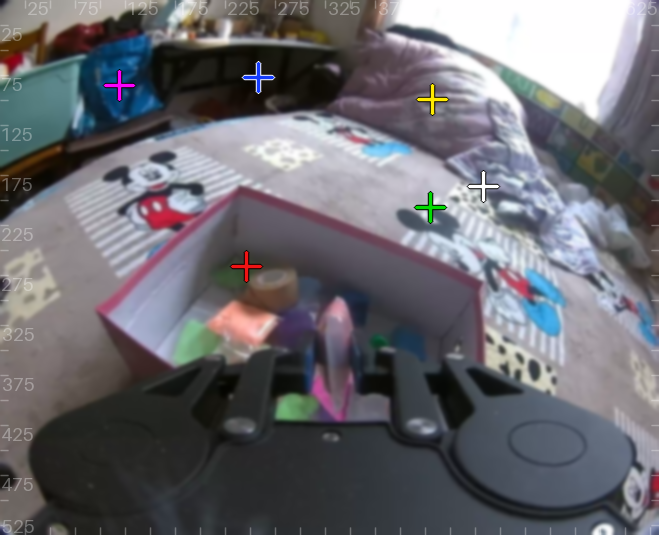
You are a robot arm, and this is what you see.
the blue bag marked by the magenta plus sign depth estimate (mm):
734
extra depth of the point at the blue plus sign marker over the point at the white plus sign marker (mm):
919
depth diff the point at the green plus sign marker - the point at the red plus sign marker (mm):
244
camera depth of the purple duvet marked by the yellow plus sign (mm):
851
